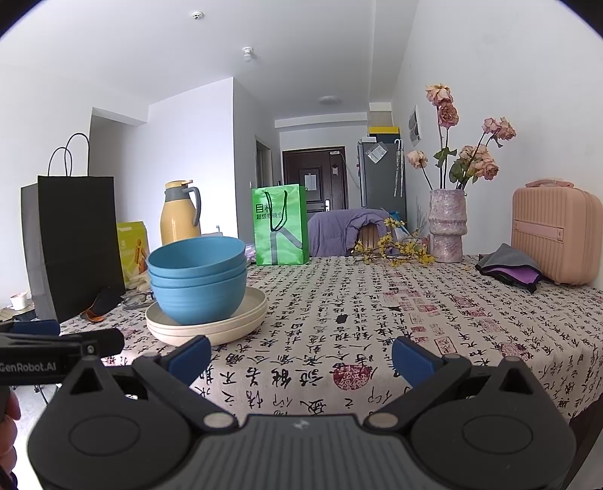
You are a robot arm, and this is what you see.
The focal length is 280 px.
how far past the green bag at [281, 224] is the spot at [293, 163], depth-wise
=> 417 cm
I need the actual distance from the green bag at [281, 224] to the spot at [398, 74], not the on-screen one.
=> 308 cm
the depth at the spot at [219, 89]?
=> 285 cm
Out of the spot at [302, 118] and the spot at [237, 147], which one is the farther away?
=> the spot at [302, 118]
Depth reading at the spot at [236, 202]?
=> 317 cm
